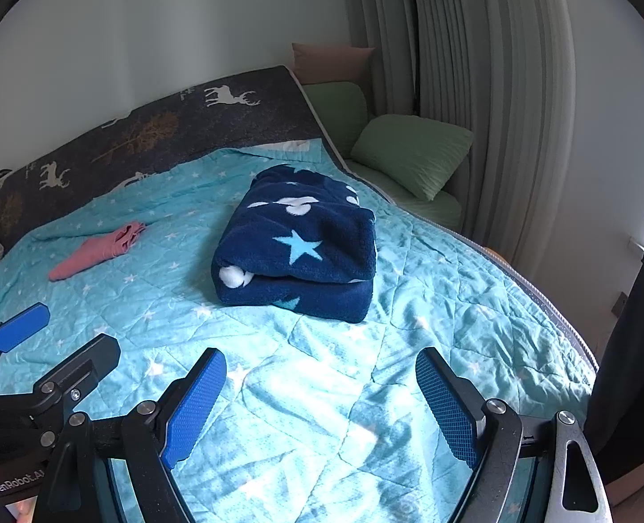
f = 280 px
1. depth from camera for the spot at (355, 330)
About 294 millimetres
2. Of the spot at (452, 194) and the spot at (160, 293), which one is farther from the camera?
The spot at (452, 194)
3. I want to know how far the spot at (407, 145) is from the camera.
About 873 millimetres
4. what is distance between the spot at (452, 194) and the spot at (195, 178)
About 894 millimetres
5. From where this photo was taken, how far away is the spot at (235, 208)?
About 602 millimetres
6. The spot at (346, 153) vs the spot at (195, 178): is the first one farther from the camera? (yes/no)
Yes
